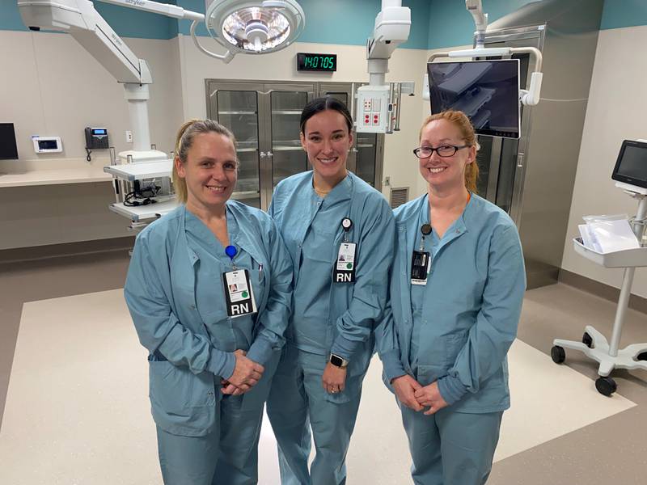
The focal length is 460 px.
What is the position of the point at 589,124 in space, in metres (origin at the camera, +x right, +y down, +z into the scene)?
(2.36, -1.04, 4.10)

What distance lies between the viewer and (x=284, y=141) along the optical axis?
212 inches

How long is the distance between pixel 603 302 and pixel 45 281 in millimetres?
5150

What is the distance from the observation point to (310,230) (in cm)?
165

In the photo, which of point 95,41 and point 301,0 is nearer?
point 95,41

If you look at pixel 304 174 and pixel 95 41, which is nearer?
pixel 304 174

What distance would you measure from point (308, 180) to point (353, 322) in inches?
22.3

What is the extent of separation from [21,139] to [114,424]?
3.46 metres

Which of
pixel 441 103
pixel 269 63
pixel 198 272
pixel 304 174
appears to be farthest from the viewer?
pixel 269 63

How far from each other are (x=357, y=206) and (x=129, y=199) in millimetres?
2287

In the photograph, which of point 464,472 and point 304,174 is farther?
point 304,174

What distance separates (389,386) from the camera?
64.7 inches

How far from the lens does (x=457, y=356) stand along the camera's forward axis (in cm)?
148

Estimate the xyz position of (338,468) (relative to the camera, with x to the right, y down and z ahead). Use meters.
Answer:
(0.06, 0.86, 1.77)

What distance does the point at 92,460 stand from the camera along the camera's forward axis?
2.22 metres

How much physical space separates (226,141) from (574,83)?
12.0ft

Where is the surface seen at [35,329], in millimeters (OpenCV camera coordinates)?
(-2179, 659, 3506)

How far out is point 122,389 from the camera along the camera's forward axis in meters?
2.79

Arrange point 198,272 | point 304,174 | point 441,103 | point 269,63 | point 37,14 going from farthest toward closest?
point 269,63 > point 441,103 > point 37,14 > point 304,174 > point 198,272

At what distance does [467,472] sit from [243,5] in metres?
1.64

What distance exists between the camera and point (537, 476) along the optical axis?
2.16 metres

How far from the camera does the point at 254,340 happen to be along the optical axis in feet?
5.12

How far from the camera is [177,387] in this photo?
1.44 meters
